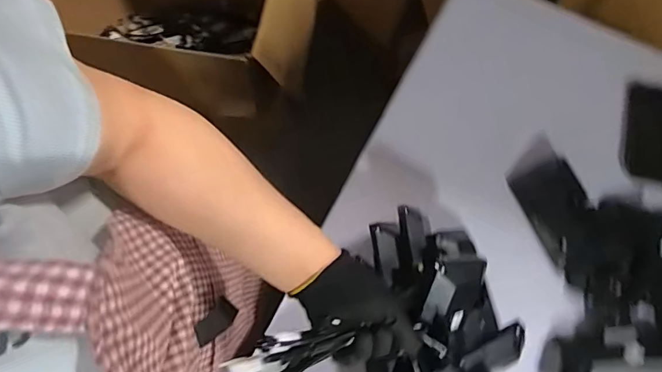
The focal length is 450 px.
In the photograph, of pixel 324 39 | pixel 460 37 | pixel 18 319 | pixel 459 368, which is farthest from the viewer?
pixel 324 39

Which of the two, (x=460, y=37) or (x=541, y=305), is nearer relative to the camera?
(x=541, y=305)

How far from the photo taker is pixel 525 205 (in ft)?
2.223

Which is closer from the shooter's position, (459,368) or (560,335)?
(459,368)

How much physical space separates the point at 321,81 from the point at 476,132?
0.792 metres

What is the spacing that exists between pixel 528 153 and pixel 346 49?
832 mm

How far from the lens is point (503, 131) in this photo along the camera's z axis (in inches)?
28.77

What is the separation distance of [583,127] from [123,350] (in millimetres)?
713

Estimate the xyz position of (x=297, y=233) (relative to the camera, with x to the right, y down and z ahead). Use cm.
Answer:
(-2.9, 4.2, 39.8)

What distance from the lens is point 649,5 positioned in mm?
759

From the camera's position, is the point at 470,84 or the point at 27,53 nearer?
the point at 27,53

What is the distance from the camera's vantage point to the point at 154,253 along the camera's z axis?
0.360 metres

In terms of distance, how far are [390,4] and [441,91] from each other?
0.637 meters

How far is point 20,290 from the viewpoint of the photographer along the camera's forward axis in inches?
6.98

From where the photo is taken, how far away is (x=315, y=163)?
5.040 ft

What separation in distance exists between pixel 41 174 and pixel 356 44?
1233mm

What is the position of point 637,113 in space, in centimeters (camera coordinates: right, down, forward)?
(48.2, -11.4, 69.7)

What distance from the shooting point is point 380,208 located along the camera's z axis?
26.72 inches

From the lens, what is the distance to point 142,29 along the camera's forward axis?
159.3 cm

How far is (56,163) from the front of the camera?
235 millimetres

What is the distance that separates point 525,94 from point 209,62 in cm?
69.5

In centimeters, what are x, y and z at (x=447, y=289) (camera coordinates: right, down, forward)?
(12.4, 11.0, 48.1)

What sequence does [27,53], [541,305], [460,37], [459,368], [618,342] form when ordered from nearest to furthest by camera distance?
[27,53] < [459,368] < [618,342] < [541,305] < [460,37]
